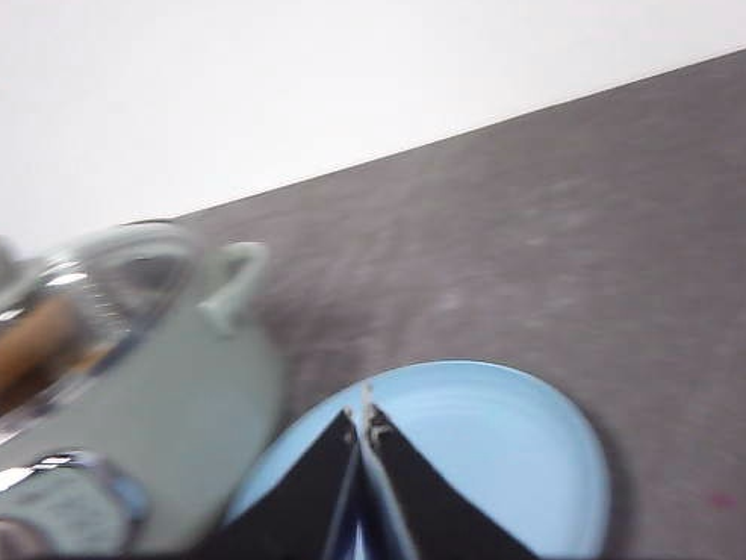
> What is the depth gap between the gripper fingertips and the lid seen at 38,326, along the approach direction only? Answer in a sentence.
Counting only the direction the gripper points, the lid seen at 38,326 is ahead of the jaw tips by 32.9 centimeters.
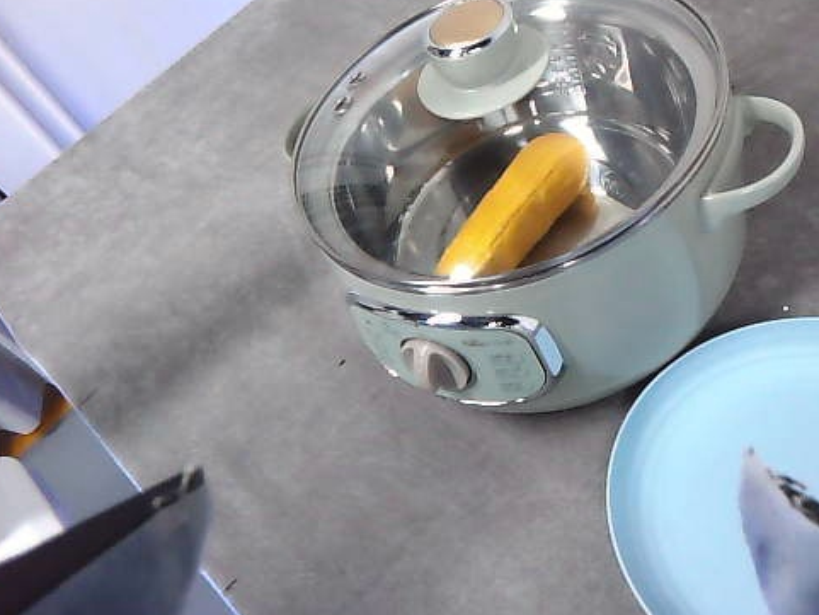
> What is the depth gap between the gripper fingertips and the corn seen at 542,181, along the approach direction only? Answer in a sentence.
Counting only the direction the gripper points, the corn seen at 542,181 is ahead of the jaw tips by 33.3 centimeters.
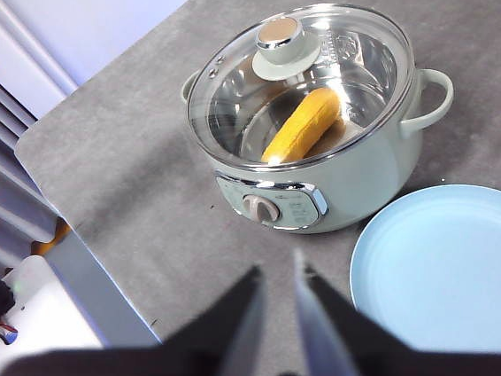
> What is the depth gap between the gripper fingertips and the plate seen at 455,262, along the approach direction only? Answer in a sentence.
Counting only the direction the gripper points, the plate seen at 455,262 is ahead of the jaw tips by 22.9 centimeters.
